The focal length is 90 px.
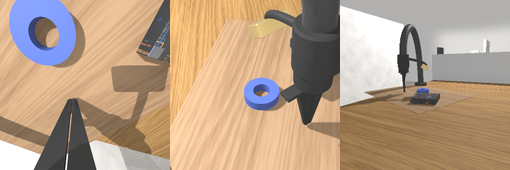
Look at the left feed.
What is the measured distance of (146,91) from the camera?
0.582 feet

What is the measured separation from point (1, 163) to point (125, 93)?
1.687 ft

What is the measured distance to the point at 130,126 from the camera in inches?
9.23

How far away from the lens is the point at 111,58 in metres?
0.139

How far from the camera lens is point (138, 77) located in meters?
0.160

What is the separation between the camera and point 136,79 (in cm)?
16.2

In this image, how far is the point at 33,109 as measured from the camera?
7.02 inches

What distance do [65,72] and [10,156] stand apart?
0.476 m

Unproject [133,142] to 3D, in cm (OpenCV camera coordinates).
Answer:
(13.8, 16.6, 28.0)

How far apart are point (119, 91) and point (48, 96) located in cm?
12.6

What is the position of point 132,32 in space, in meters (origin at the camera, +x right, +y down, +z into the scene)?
(0.059, -0.066, 0.123)

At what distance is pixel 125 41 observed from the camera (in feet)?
0.420

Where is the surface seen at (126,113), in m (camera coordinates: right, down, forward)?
(0.088, 0.059, 0.206)

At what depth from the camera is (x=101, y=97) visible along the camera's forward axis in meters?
0.176

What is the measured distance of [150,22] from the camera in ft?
0.391

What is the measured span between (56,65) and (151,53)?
122 mm

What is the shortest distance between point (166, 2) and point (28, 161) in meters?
0.600
